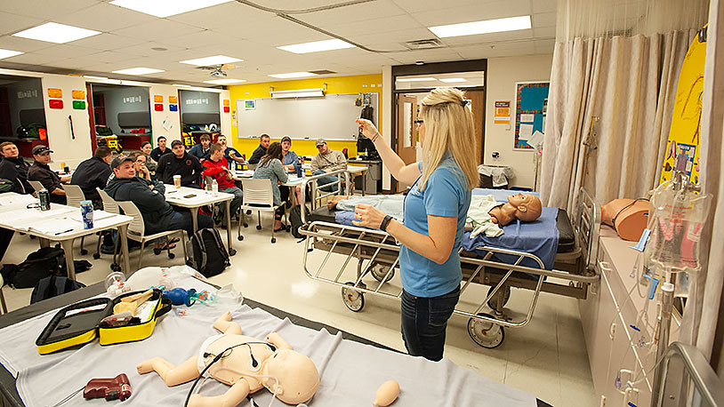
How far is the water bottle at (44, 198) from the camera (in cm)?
380.5
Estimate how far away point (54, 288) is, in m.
2.67
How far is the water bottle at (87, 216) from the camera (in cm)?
328.7
